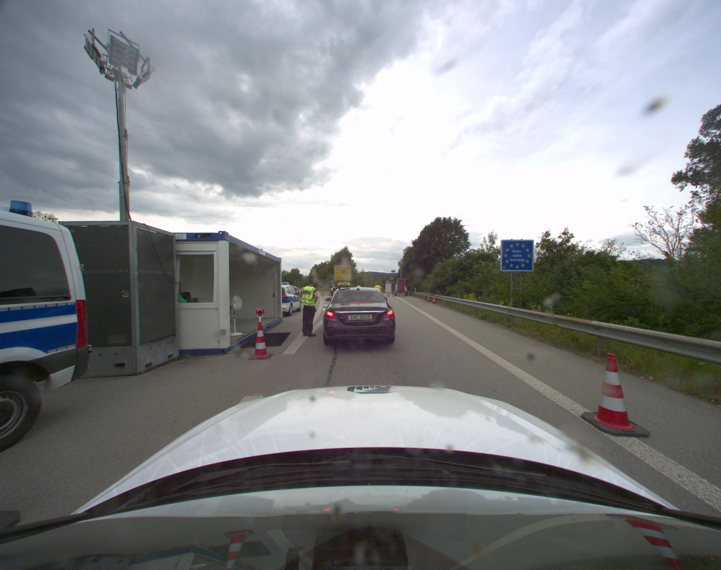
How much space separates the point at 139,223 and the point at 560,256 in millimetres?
15692

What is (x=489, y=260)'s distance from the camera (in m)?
23.7

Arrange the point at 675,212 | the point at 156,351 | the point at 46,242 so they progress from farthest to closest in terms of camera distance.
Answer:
the point at 675,212 → the point at 156,351 → the point at 46,242

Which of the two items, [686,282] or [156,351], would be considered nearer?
[156,351]

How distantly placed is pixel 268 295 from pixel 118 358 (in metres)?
7.44

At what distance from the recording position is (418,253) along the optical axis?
4332cm

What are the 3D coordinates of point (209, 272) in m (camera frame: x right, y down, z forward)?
(-5.97, -0.41, 10.28)

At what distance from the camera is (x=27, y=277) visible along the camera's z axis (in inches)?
110

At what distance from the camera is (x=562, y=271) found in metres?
12.3

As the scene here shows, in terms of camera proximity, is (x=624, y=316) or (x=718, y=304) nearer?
(x=718, y=304)

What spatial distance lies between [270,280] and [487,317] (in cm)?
975

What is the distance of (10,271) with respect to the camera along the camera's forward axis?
2601 millimetres

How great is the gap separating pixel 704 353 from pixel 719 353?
0.44 ft

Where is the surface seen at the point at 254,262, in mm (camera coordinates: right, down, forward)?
(-4964, -933, 12032)

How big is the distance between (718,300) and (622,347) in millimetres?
2148

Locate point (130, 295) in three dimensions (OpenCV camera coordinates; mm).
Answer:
(-4213, 207, 4844)

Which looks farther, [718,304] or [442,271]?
[442,271]

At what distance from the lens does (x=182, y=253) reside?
20.3 ft

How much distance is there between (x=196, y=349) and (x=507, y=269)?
42.2ft

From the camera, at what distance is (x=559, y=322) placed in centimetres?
696

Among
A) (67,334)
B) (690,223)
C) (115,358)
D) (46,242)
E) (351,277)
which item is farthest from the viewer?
(351,277)

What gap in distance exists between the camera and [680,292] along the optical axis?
20.7 ft

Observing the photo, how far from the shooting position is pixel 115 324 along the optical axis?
4.76 metres
